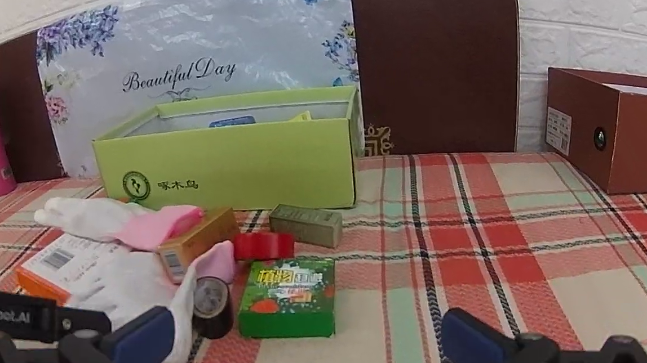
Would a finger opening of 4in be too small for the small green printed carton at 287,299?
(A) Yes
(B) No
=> (B) No
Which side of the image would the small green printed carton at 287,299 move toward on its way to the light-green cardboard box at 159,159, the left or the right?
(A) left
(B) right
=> (A) left
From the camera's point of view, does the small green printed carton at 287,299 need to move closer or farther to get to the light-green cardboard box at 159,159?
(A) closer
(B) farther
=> (B) farther
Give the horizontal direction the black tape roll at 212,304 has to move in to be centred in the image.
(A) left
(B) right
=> (B) right
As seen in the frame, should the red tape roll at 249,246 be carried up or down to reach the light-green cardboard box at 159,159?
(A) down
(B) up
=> (B) up
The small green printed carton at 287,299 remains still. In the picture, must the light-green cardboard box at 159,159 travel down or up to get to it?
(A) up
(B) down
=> (B) down
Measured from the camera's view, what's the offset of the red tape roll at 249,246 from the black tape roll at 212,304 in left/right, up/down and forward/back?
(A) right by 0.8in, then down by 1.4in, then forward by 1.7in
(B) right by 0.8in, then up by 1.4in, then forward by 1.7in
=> (B) right by 0.8in, then up by 1.4in, then forward by 1.7in
